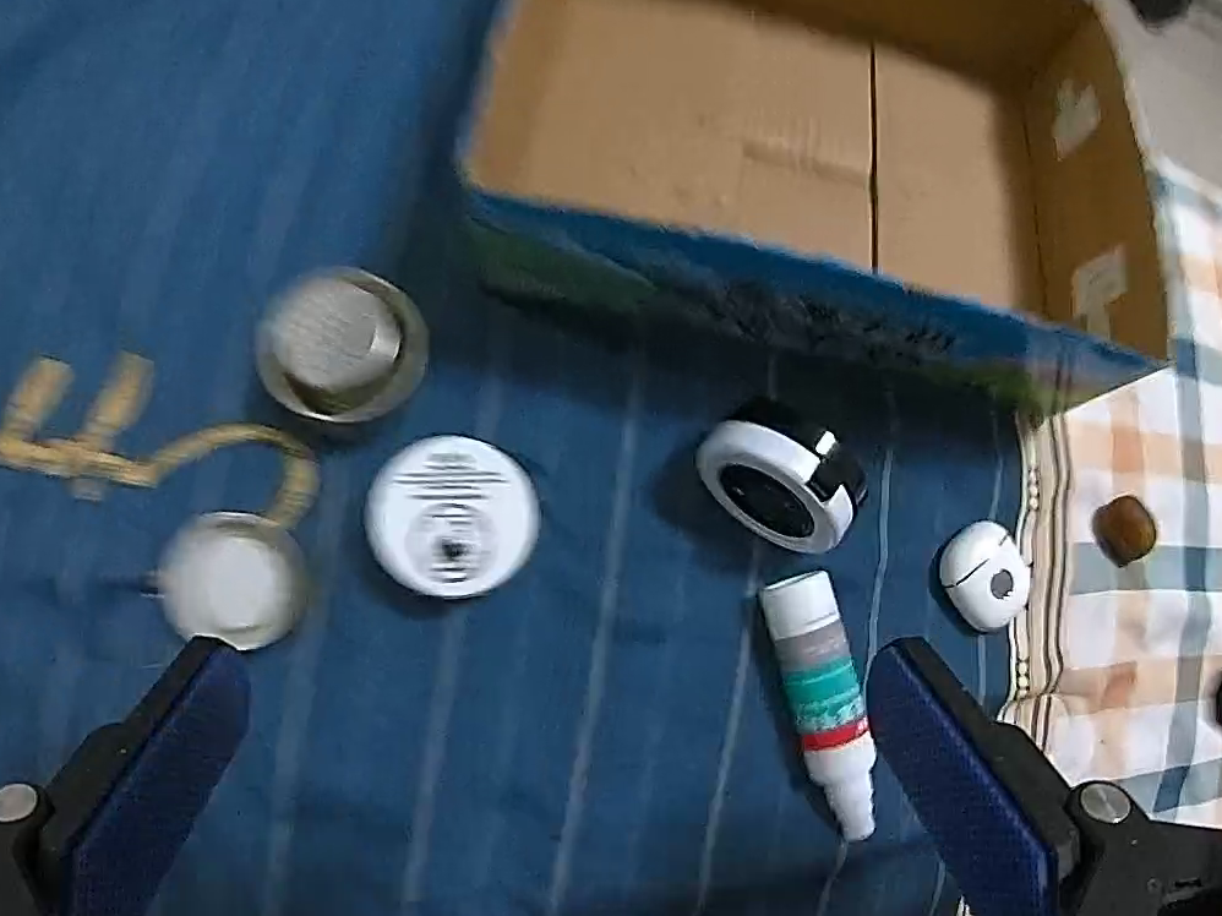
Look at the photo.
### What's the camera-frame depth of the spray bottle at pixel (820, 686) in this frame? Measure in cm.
The spray bottle at pixel (820, 686) sits about 29.8 centimetres away.

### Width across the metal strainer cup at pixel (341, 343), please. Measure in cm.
Just about 7.2 centimetres.

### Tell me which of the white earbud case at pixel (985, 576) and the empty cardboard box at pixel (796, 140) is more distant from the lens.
That's the empty cardboard box.

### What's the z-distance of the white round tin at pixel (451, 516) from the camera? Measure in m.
I'd say 0.301 metres.

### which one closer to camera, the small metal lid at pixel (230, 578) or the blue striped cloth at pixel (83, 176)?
I'd say the small metal lid.

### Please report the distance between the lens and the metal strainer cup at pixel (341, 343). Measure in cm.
The camera is 30.2 centimetres from the metal strainer cup at pixel (341, 343).

